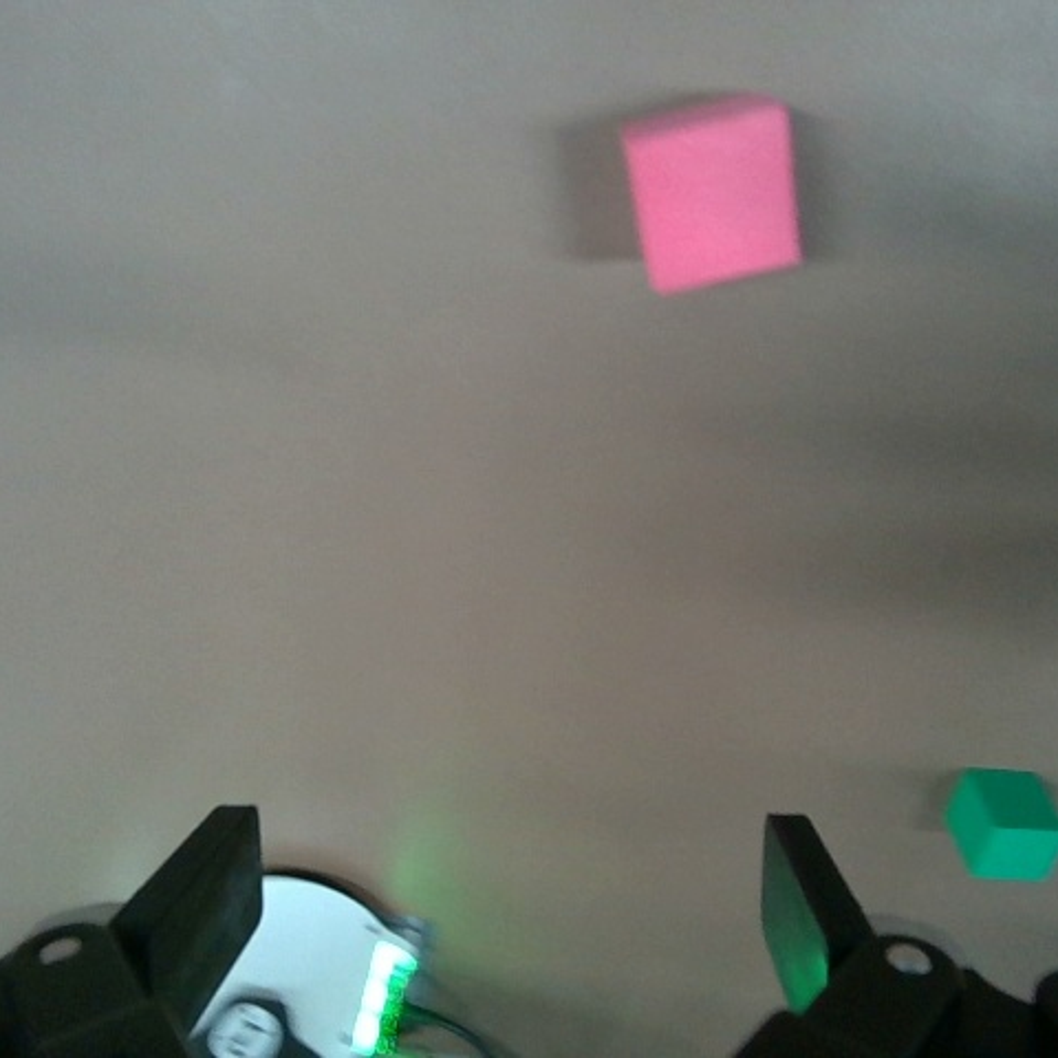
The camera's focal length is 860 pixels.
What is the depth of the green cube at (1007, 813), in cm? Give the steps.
Real span ≈ 6.9 cm
Edge pixels: (1007, 770), (1007, 878)
Span in pixels = 878 - 770 = 108 px
Distance = focal length × real span / span in pixels = 860 × 6.9 / 108 = 54.9 cm
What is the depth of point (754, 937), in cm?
67.3
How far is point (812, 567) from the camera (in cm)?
48.9
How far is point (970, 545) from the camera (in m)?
0.479
